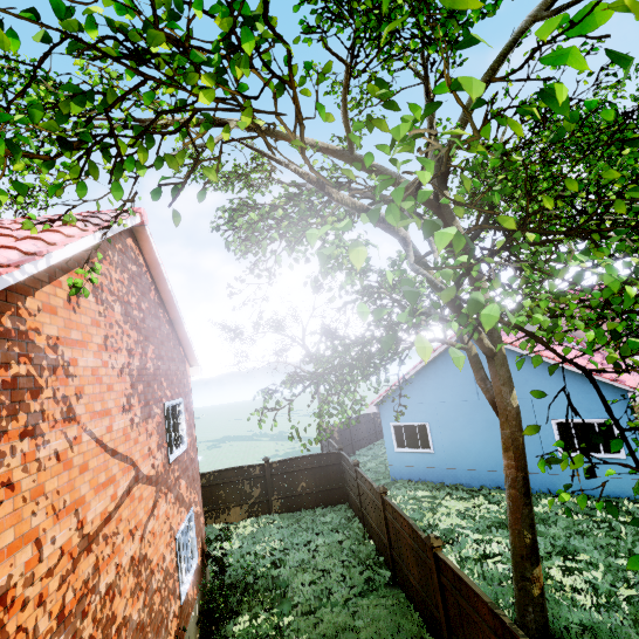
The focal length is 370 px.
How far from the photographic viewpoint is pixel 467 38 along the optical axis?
49.5 inches

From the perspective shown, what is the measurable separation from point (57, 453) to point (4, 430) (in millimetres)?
973

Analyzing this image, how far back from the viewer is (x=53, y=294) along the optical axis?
14.7ft

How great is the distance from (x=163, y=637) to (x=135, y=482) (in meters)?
3.10

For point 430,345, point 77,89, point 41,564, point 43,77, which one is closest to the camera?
point 430,345

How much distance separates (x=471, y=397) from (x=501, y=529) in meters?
5.55

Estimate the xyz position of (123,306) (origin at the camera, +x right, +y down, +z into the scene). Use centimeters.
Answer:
(-370, -25, 684)

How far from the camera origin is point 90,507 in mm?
4782

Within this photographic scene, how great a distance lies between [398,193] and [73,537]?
5255 mm

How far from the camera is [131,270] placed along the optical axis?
7.55 metres

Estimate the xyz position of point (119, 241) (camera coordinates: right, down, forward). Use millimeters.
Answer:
(-3895, -1514, 7059)

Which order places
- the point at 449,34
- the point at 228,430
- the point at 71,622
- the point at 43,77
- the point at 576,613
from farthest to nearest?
1. the point at 228,430
2. the point at 576,613
3. the point at 43,77
4. the point at 449,34
5. the point at 71,622

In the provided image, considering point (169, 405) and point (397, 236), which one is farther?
point (169, 405)

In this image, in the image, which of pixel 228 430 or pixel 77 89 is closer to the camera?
pixel 77 89

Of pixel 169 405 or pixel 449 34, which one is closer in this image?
pixel 449 34

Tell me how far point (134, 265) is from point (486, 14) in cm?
794

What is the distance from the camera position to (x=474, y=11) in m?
5.26

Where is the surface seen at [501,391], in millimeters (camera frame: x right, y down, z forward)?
(3893, 1548, 8324)

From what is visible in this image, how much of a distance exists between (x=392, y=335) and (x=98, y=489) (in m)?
5.21

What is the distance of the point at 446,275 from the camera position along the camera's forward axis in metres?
2.03

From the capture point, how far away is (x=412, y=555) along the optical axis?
356 inches

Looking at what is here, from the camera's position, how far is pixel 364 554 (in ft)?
40.1

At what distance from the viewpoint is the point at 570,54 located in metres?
1.17
